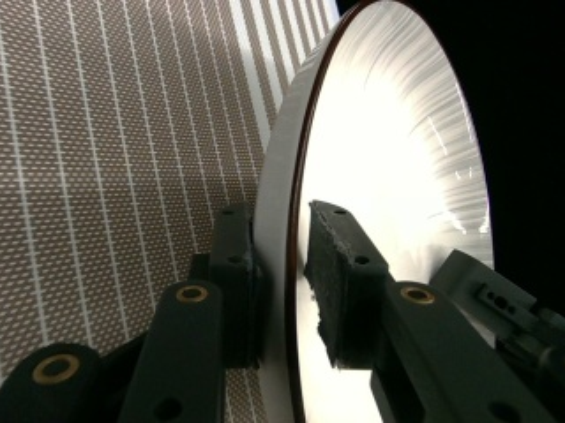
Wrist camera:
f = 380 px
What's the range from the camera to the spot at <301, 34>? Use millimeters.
286

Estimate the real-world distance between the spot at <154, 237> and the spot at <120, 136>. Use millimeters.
41

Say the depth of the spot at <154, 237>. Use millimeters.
145

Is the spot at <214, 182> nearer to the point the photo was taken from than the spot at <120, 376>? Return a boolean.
False

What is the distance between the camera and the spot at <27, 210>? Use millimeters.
110

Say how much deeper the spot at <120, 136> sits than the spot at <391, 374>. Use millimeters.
70

